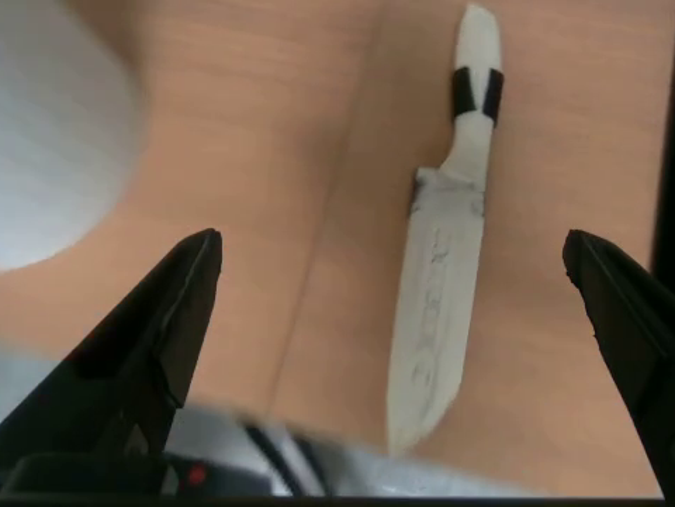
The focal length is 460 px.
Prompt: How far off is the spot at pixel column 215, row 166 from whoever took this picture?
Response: about 30.2 centimeters

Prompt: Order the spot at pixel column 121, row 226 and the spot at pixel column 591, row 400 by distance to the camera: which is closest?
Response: the spot at pixel column 591, row 400

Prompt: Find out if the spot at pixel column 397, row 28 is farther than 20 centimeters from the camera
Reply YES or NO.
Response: YES

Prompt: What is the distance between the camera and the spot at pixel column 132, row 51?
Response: about 32.6 centimeters

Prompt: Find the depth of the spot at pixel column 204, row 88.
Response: about 31.5 centimeters

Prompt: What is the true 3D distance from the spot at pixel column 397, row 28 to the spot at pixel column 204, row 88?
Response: about 13.9 centimeters

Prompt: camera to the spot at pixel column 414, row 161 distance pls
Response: about 29.1 centimeters

